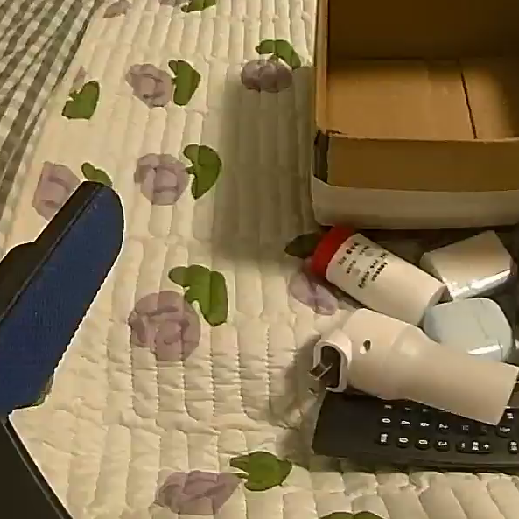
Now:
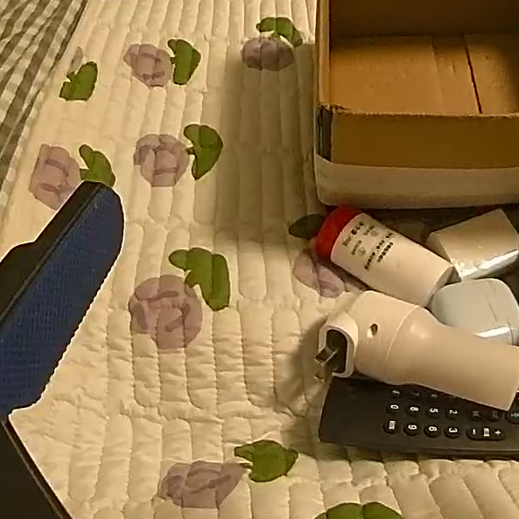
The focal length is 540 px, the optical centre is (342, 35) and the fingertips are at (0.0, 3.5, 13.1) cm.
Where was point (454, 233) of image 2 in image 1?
[447, 253]
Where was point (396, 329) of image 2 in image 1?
[389, 346]
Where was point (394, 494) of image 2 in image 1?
[384, 504]
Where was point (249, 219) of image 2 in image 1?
[247, 237]
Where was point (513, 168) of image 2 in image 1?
[505, 191]
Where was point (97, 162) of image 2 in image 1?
[98, 177]
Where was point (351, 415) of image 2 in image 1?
[344, 428]
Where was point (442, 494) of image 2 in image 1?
[431, 504]
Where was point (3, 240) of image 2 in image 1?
[5, 250]
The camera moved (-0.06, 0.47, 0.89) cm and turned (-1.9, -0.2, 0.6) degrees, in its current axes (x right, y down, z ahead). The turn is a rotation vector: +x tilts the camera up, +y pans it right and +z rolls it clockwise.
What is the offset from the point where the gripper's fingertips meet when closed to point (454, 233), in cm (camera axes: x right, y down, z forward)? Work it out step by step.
Match in image 1: (447, 253)
Lens distortion: too large to triangulate
Estimated depth ~ 30.6 cm
Right of the camera ~ 6.8 cm
Down from the camera ~ 12.0 cm
From the fingertips = (right, down, depth) - fingertips = (6.8, 12.0, 30.6) - (0.0, 3.5, 13.1) = (6.8, 8.5, 17.5) cm
If I closed now, would that point be between the fingertips? no
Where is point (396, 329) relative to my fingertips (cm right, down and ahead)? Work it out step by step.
Match in image 1: (389, 346)
Lens distortion: too large to triangulate
Estimated depth ~ 22.2 cm
Right of the camera ~ 2.5 cm
Down from the camera ~ 13.6 cm
From the fingertips = (right, down, depth) - fingertips = (2.5, 13.6, 22.2) - (0.0, 3.5, 13.1) = (2.5, 10.1, 9.1) cm
If I closed now, would that point be between the fingertips? no
